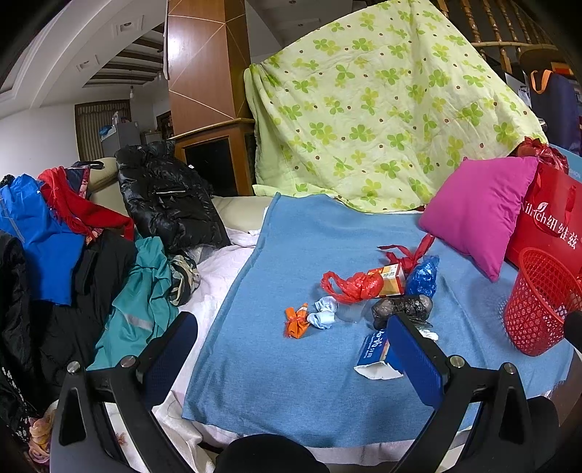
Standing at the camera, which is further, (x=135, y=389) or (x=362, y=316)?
(x=362, y=316)

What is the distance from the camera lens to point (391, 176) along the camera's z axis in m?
0.967

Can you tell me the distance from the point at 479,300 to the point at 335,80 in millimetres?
1128

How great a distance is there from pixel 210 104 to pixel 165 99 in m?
3.976

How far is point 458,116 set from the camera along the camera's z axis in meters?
0.599

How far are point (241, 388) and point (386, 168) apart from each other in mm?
1065

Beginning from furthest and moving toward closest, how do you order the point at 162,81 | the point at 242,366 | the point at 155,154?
the point at 162,81 → the point at 155,154 → the point at 242,366

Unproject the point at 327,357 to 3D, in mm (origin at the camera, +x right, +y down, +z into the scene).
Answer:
(63, 180, 342)

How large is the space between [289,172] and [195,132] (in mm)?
534

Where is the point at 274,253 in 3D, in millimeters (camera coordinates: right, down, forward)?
(-49, 10, 666)

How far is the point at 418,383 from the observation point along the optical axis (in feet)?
0.218

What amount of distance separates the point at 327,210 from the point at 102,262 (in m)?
0.734

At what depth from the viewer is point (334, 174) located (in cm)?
96.2

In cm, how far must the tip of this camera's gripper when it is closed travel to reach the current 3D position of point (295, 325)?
27.4

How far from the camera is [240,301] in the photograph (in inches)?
19.43

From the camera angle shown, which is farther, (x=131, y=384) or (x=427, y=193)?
(x=427, y=193)

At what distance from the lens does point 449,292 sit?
1.313 ft

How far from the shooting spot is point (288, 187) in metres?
1.121

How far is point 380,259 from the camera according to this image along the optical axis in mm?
567

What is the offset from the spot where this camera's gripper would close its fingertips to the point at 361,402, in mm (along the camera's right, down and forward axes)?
(103, 185, 125)

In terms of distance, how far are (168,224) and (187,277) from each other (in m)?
0.185

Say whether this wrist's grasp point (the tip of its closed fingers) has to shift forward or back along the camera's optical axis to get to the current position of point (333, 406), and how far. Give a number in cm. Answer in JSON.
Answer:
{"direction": "forward", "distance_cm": 13.2}

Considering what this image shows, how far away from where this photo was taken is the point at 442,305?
382mm

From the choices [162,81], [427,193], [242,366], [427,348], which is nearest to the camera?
[427,348]

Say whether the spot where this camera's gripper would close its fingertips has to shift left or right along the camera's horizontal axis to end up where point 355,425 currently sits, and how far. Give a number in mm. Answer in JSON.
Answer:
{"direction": "right", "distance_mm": 89}

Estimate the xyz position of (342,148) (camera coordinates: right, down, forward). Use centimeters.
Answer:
(25.7, -49.9, 100.7)

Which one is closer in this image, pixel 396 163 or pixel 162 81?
pixel 396 163
